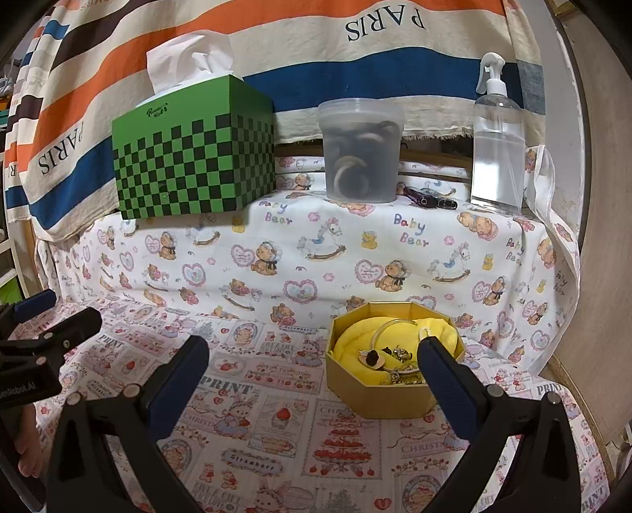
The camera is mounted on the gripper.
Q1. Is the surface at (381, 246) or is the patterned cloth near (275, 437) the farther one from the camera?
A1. surface at (381, 246)

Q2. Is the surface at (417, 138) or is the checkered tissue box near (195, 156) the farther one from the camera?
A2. surface at (417, 138)

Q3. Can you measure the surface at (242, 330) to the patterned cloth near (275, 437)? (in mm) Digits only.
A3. 142

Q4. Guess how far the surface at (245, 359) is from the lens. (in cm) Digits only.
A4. 22.2

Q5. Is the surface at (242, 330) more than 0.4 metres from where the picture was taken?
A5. no

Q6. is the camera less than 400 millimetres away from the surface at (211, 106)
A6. yes

